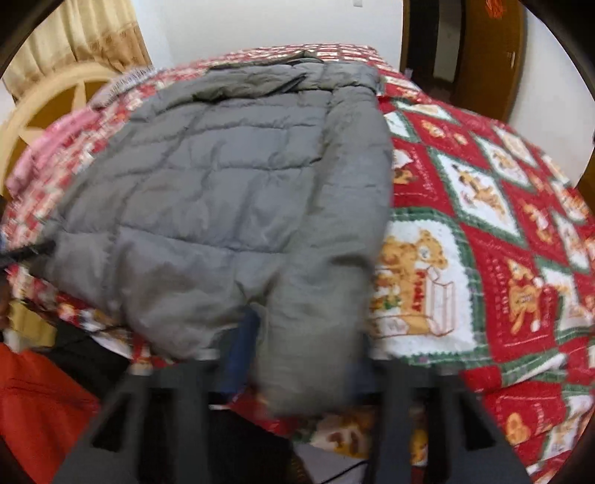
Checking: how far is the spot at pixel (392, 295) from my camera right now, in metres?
0.114 metres.
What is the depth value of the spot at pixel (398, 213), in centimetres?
14.1 centimetres.
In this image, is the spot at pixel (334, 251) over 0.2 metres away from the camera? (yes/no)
No.
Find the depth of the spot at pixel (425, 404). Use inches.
2.4 inches.
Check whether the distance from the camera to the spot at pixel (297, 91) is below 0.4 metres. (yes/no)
Yes.
